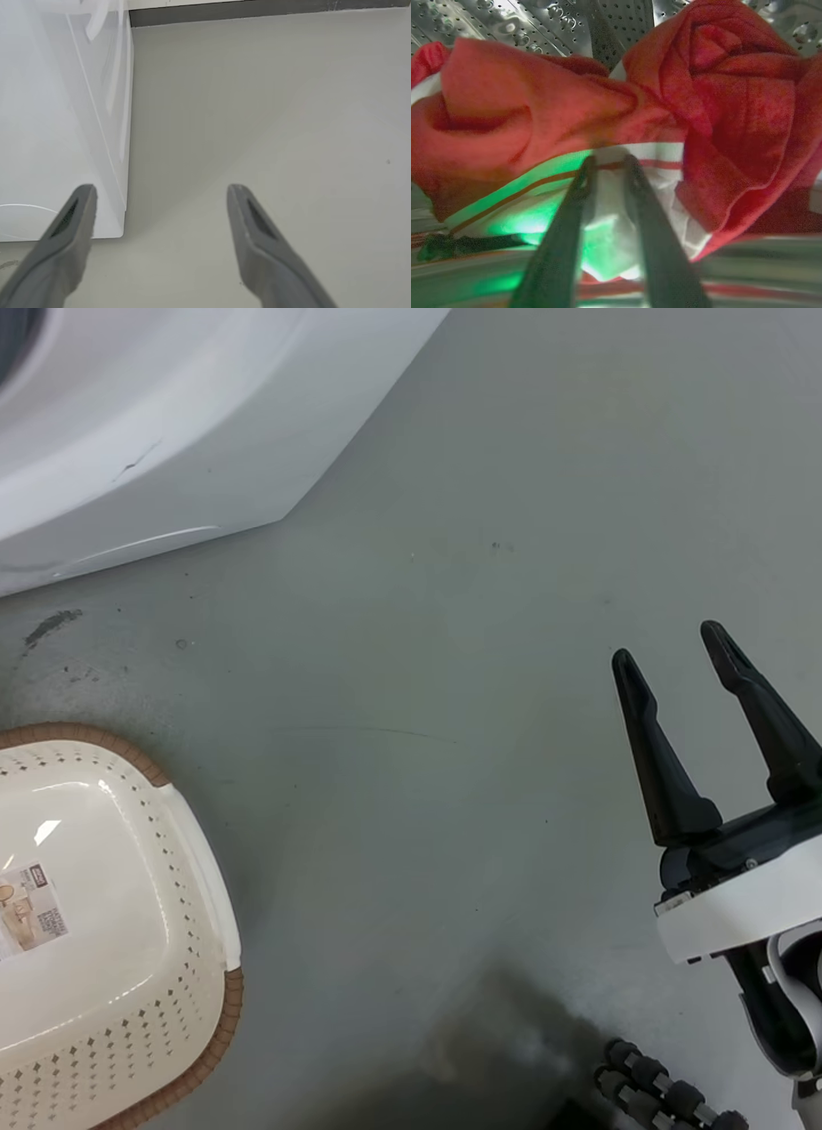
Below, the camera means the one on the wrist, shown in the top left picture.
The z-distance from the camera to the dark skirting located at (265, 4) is 0.831 m.
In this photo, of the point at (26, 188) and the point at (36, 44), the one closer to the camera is the point at (36, 44).
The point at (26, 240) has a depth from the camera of 0.433 m.
